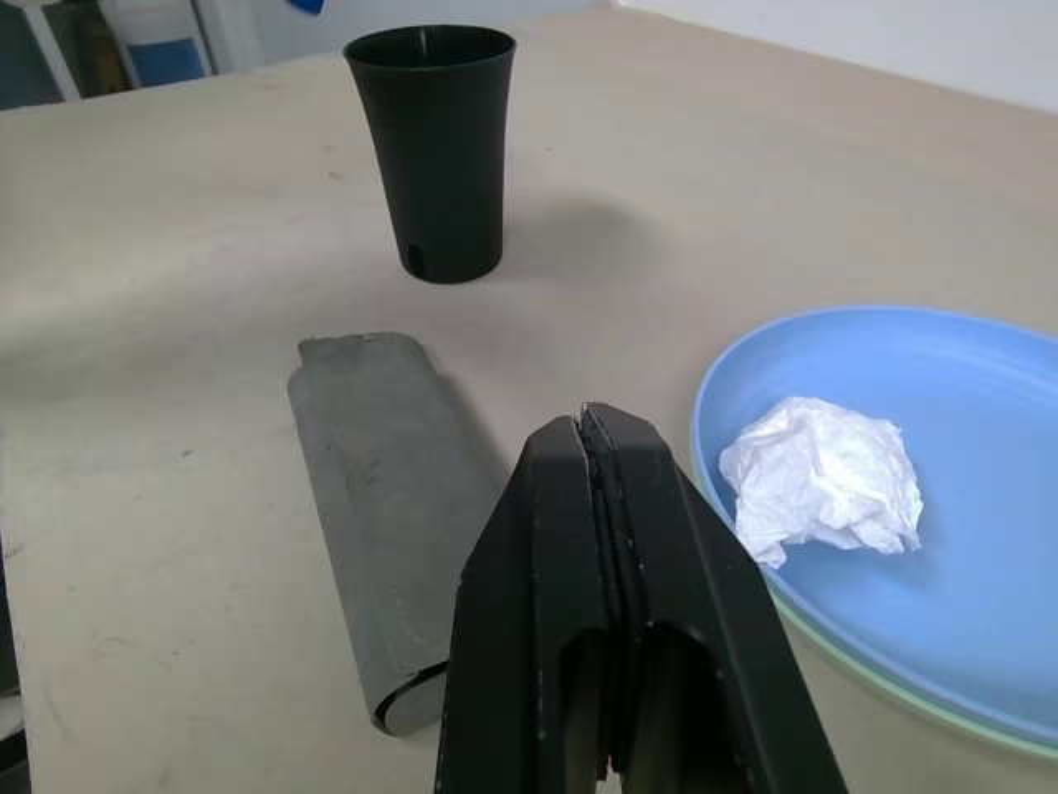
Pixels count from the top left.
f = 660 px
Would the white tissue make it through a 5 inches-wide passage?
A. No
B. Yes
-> B
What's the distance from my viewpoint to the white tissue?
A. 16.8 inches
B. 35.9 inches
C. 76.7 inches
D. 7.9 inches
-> D
